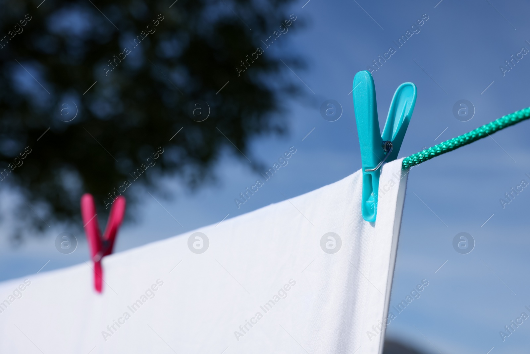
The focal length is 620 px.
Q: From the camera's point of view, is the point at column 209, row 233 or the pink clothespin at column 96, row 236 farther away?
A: the pink clothespin at column 96, row 236
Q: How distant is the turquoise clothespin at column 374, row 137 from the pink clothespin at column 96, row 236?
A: roughly 26.5cm
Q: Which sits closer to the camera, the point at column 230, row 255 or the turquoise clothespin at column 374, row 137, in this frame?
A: the turquoise clothespin at column 374, row 137
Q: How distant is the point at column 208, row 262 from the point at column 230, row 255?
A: roughly 1.9cm
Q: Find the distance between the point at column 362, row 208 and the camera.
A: roughly 29.2cm
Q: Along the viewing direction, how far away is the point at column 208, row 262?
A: roughly 36.5cm
